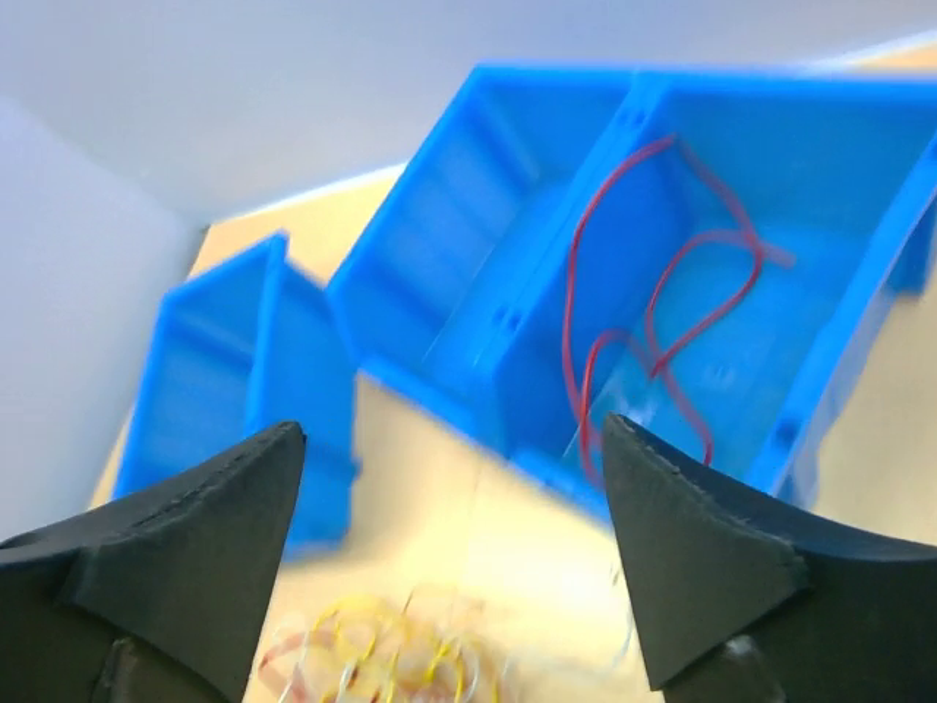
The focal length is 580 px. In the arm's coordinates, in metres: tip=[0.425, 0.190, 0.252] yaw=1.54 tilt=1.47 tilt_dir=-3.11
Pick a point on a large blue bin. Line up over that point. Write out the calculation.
Large blue bin: pixel (447, 292)
Spot straight below the gripper: (680, 583)
Error right in the image ≈ -0.128 m
Error up in the image ≈ 0.229 m
Image right, in the arm's axes = (cos(yaw), sin(yaw)) = (cos(1.54), sin(1.54)) = (0.031, 1.000)
Image up, in the arm's axes = (-sin(yaw), cos(yaw)) = (-1.000, 0.031)
Move = error right × image right + error up × image up = -0.128 × (0.031, 1.000) + 0.229 × (-1.000, 0.031) = (-0.233, -0.121) m
New position = tip + move = (0.425, 0.190) + (-0.233, -0.121) = (0.192, 0.069) m
Length of the move = √((-0.233)² + (-0.121)²) = 0.263 m
Lined up before moving (within 0.02 m)? 0.263 ≥ 0.02, so no
